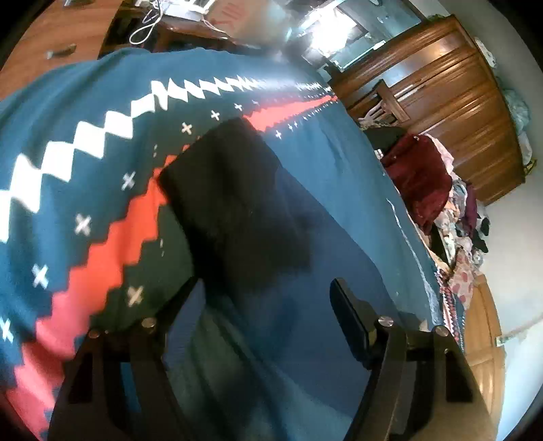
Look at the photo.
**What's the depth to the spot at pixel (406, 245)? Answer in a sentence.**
Seen from the camera, the spot at pixel (406, 245) lies at a depth of 55.9 cm.

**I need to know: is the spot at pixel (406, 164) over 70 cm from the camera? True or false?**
True.

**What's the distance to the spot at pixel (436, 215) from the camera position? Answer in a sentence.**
The spot at pixel (436, 215) appears at a camera distance of 125.6 cm.

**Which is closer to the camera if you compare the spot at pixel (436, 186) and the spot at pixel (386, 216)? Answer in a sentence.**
Between the spot at pixel (436, 186) and the spot at pixel (386, 216), the one that comes first in depth is the spot at pixel (386, 216).

